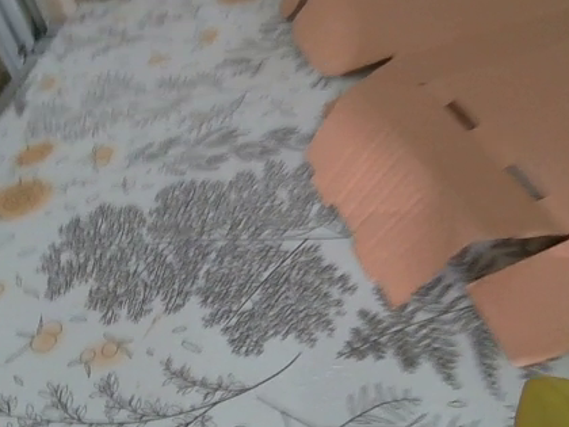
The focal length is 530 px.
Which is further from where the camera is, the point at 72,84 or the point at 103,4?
the point at 103,4

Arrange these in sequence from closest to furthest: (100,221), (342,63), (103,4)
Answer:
1. (100,221)
2. (342,63)
3. (103,4)

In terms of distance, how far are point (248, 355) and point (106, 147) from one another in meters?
0.16

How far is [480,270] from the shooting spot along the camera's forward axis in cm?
20.9

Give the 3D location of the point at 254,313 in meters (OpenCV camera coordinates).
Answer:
(-0.012, 0.039, 0.208)

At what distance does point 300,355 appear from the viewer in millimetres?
193

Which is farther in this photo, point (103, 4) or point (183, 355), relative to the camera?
point (103, 4)

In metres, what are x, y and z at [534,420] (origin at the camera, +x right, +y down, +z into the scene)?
(0.042, 0.035, 0.091)

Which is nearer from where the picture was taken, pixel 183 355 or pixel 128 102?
pixel 183 355

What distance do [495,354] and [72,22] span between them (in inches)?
15.95

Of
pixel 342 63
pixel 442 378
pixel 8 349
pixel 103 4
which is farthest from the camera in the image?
pixel 103 4

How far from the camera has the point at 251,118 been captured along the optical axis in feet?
0.98

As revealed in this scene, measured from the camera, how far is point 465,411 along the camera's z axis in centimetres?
17.3

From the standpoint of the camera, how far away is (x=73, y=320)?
0.704ft

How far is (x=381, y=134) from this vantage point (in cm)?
21.3

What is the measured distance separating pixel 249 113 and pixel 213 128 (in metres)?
0.02

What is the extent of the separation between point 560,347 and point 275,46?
25.0 centimetres

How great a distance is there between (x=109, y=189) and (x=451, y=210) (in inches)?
6.84

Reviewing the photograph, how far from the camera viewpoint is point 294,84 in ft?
1.04

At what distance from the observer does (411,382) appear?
18.1cm

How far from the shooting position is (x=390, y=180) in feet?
0.69

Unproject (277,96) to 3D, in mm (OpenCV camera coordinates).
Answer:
(-5, -68, 310)

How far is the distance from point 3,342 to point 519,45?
10.87 inches
